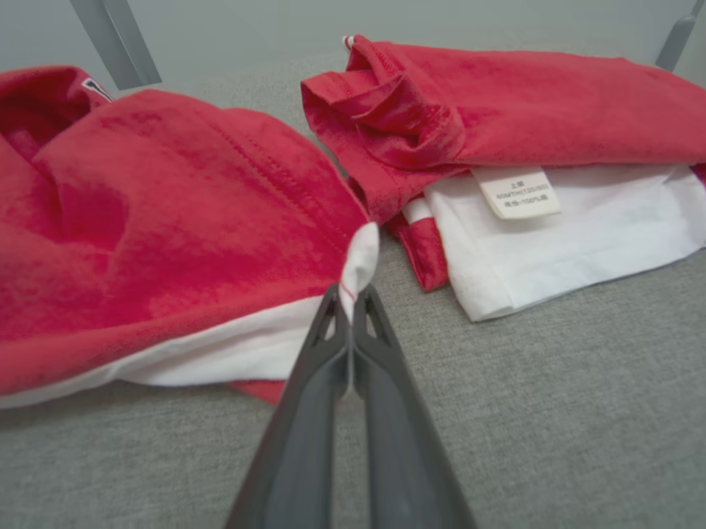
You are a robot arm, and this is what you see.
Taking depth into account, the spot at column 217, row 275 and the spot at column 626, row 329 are 144 mm apart.
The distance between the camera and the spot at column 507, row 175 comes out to 148 mm.
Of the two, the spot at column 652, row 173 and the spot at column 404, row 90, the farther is the spot at column 652, row 173.
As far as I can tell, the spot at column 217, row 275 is 118 mm from the camera.
